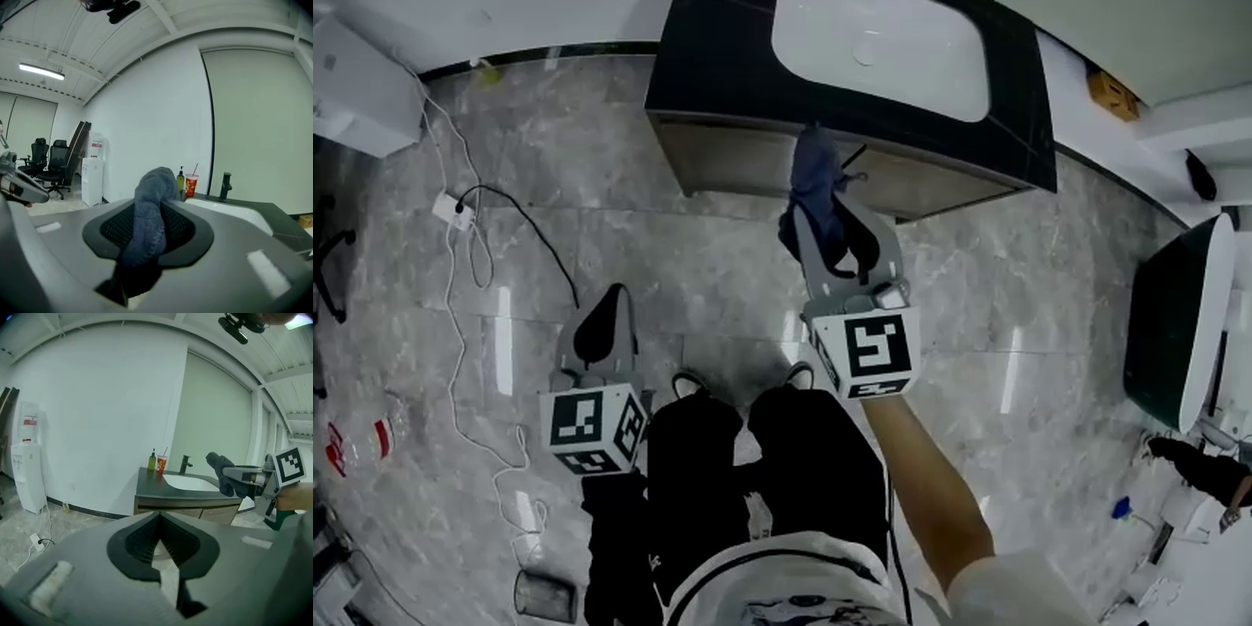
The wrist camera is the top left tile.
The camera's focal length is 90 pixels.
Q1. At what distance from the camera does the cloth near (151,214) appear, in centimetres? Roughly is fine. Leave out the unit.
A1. 9

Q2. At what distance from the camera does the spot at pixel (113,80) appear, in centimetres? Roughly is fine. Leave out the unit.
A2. 156

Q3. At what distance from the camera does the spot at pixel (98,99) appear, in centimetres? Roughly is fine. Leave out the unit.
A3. 187

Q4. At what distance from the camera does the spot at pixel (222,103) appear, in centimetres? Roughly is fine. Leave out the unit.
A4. 73

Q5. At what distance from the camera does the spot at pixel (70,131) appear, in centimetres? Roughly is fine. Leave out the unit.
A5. 229

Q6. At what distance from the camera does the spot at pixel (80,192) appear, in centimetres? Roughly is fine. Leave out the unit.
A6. 152

